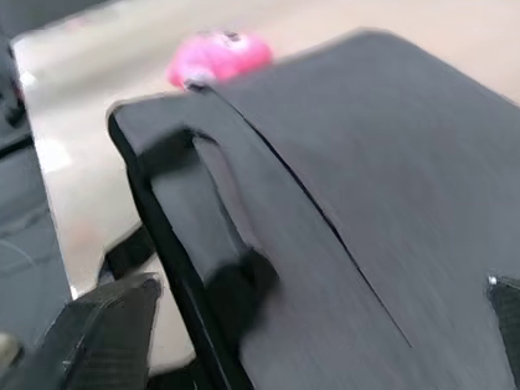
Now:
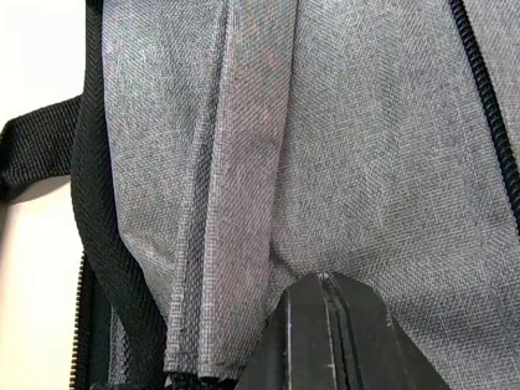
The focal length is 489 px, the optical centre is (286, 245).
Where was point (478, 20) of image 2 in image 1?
[304, 181]
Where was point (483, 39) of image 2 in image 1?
[307, 186]
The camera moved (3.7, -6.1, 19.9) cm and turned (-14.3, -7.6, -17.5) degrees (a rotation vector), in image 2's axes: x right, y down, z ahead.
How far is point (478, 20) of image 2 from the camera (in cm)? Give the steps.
Same point in image 1: (304, 181)
Lens distortion: small
Corrected for the turn = (304, 181) rotated by (14.3, 7.6, 17.5) degrees = (412, 69)
Shift in x = 412 - 478 = -66 px
Pixels from centre = 412 - 286 = 126 px
Depth = (focal length · move right - pixels from centre · move ahead) / shift = (489 · 3.7 - 126 · 19.9) / (-66) = (1809.3 - 2507.4) / (-66) = -698.1 / (-66) = 10.6 cm
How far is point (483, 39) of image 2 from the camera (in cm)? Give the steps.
Same point in image 1: (307, 186)
Lens distortion: small
Corrected for the turn = (307, 186) rotated by (14.3, 7.6, 17.5) degrees = (413, 76)
Shift in x = 413 - 483 = -70 px
Pixels from centre = 413 - 286 = 127 px
Depth = (focal length · move right - pixels from centre · move ahead) / shift = (489 · 3.7 - 127 · 19.9) / (-70) = (1809.3 - 2527.3) / (-70) = -718 / (-70) = 10.3 cm
